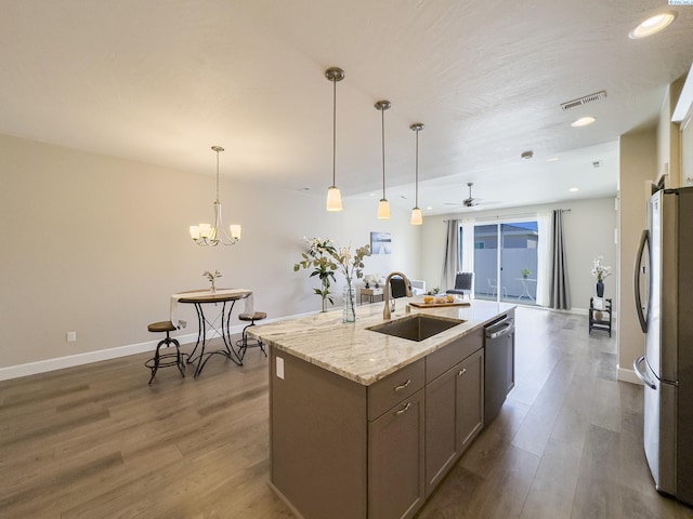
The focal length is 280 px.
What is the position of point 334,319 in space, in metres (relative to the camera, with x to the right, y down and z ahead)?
(-0.09, 0.46, 2.15)

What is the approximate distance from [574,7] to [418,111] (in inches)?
49.3

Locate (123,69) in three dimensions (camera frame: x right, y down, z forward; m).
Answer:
(-1.59, -1.35, 2.02)

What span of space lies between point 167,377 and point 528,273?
27.3 feet

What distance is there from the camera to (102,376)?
327 cm

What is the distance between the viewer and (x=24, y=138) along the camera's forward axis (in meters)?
3.25

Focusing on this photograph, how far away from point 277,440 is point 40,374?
3598 mm

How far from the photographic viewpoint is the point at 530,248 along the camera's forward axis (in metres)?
7.63

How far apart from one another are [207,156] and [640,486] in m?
4.99

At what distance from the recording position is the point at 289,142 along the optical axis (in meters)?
3.31

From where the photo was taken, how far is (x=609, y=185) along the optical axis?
5590mm

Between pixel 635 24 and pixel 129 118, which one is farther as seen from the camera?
pixel 129 118

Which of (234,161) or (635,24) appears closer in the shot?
(635,24)

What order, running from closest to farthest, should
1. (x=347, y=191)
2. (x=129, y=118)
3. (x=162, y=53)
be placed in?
(x=162, y=53)
(x=129, y=118)
(x=347, y=191)

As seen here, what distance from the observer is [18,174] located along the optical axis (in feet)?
10.6

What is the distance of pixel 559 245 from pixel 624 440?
19.2ft

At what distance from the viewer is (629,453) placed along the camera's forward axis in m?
2.00

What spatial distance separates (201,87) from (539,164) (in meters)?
4.99

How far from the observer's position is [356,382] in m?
1.19

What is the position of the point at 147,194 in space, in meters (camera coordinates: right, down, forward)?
(-2.87, -0.95, 4.09)

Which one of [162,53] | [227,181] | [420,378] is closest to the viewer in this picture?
[420,378]

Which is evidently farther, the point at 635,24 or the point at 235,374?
the point at 235,374

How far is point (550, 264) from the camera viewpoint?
277 inches
